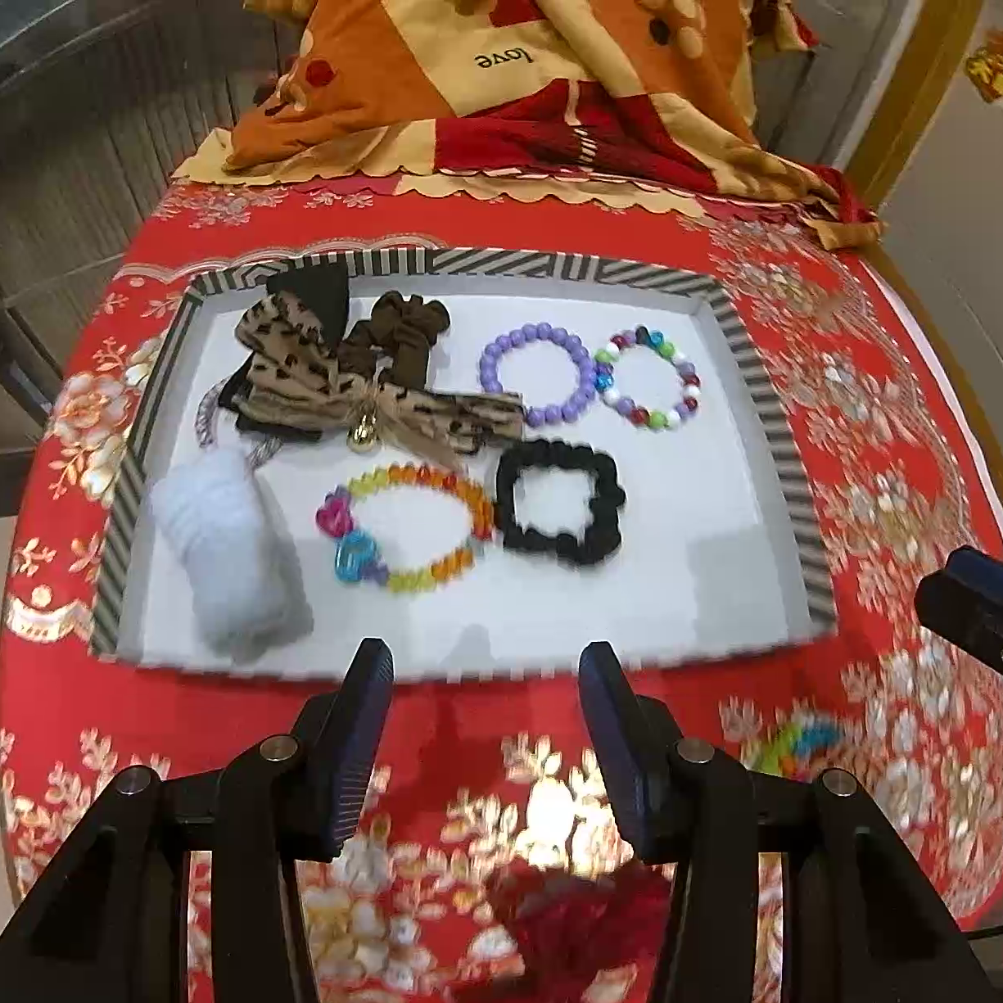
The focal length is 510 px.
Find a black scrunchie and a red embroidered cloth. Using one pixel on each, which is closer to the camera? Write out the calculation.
Black scrunchie: pixel (601, 537), depth ≈ 22.0 cm
Red embroidered cloth: pixel (487, 774), depth ≈ 19.2 cm
Depths: 19.2 < 22.0
Closer to the camera: red embroidered cloth
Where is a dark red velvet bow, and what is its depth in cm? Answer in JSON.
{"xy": [573, 929], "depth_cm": 14.7}
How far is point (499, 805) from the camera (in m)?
0.187
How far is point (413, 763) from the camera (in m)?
0.191
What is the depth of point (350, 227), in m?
0.315
